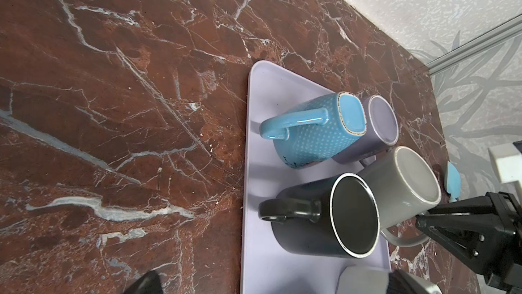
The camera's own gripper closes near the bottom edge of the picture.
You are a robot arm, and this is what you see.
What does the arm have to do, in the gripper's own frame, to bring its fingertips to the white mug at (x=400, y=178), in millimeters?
Right by 149 millimeters, down by 72 millimeters, forward by 174 millimeters

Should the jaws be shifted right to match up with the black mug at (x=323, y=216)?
Yes

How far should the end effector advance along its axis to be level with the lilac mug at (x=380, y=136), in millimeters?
About 248 millimeters

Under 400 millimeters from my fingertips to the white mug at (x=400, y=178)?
Yes

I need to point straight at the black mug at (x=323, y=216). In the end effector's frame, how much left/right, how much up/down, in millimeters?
Right by 48 millimeters, down by 73 millimeters

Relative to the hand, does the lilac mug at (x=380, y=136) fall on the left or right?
Right

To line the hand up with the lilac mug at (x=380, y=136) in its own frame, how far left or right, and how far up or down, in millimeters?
Right by 153 millimeters, down by 55 millimeters

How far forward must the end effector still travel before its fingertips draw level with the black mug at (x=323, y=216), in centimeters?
About 11.7 centimeters

